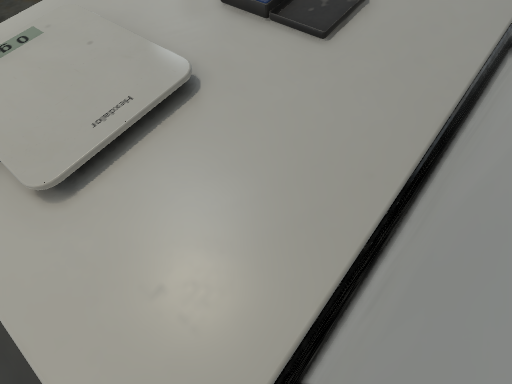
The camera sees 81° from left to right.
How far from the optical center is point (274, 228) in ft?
0.658

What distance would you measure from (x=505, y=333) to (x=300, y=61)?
0.977 ft

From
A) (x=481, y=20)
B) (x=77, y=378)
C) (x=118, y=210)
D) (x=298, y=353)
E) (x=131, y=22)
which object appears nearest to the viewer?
(x=77, y=378)

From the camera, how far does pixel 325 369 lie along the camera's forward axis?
0.346 feet

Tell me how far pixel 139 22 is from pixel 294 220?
0.306 meters

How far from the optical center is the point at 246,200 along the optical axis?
8.41 inches

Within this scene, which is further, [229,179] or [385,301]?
[229,179]

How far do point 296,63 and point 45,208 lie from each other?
9.75 inches

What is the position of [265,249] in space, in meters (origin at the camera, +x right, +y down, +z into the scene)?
(0.006, 0.037, 0.194)

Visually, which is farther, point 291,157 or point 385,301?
point 291,157

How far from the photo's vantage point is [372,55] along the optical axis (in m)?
0.281

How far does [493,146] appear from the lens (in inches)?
2.73

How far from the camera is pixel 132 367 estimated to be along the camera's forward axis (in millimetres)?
166

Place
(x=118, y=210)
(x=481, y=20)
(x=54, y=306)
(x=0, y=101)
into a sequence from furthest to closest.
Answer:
(x=481, y=20) → (x=0, y=101) → (x=118, y=210) → (x=54, y=306)

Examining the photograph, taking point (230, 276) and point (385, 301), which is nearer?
point (385, 301)

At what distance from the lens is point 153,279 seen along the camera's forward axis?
190 millimetres

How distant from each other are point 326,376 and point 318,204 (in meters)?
0.126

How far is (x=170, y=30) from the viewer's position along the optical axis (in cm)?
33.2

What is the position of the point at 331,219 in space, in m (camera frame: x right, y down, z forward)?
(0.051, 0.019, 0.200)

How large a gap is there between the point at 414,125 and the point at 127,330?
0.817 feet

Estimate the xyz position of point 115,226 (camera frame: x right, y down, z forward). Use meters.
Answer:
(-0.100, 0.025, 0.212)

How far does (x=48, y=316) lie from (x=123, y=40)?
25.6cm

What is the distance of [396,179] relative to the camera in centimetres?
21.1
